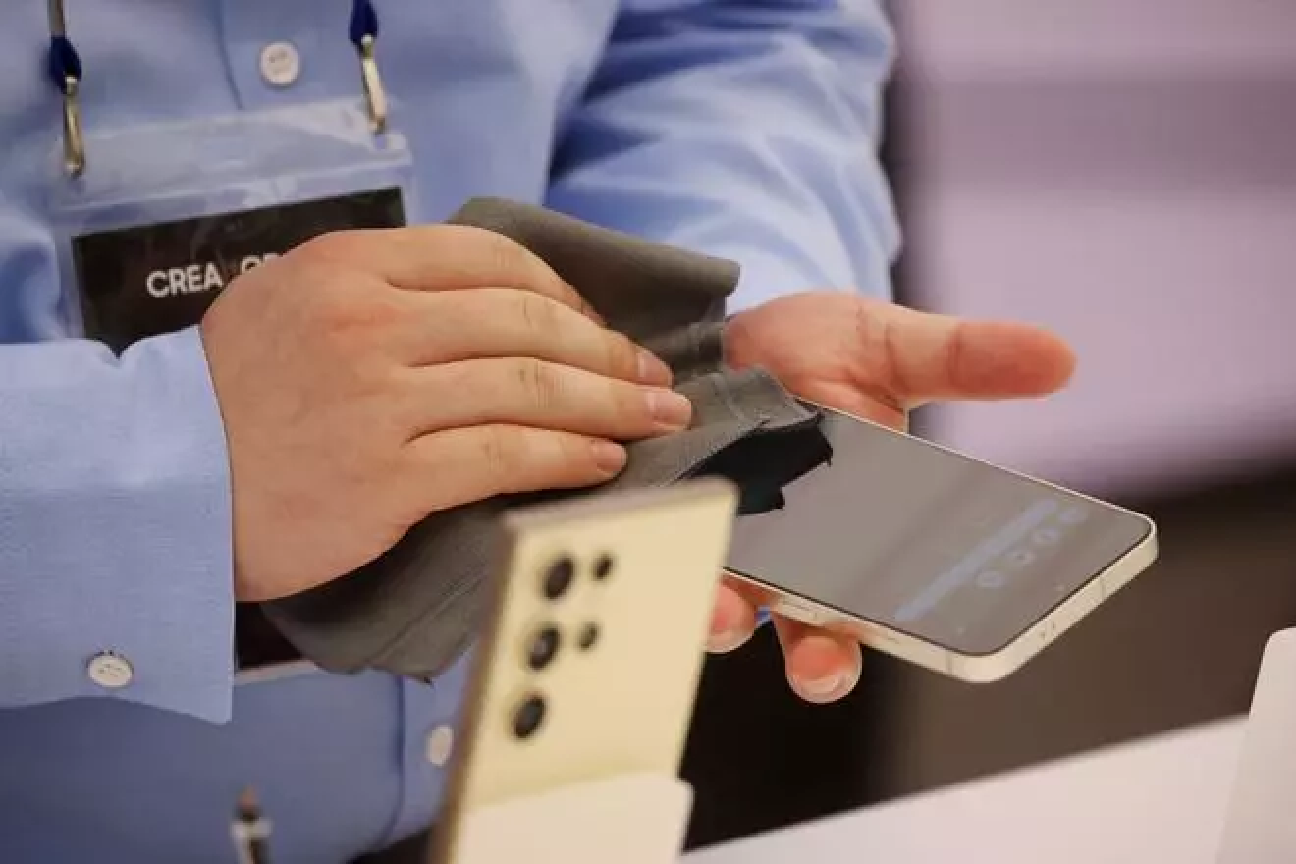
> Depth difference? the gray microfiber cloth at (460, 540) vs. the spot at pixel (656, 546). A rough figure will do. Reply in plain English.
In this image, the gray microfiber cloth at (460, 540) is behind the spot at pixel (656, 546) by roughly 28 cm.
> How far apart are the badge holder at (211, 207) and the smartphone at (923, 544) in real space, point to point? A rough figure will do. Reply in plain English.
The direct distance between the badge holder at (211, 207) and the smartphone at (923, 544) works out to 30 cm.
> 70 cm — is the smartphone at (923, 544) closer than that to the camera? Answer yes or no.
no
> So how far away from us is the spot at pixel (271, 419) in this picture? A rough figure will do. Reply in plain English.
From the look of it, the spot at pixel (271, 419) is 90 cm from the camera.
> depth of the badge holder at (211, 207)
A rough figure will do. Reply in plain English.
The camera is separated from the badge holder at (211, 207) by 104 cm.
> I'd like the distance from the camera to the spot at pixel (55, 252). A rough figure will do. Reply in plain English.
The spot at pixel (55, 252) lies at roughly 102 cm from the camera.
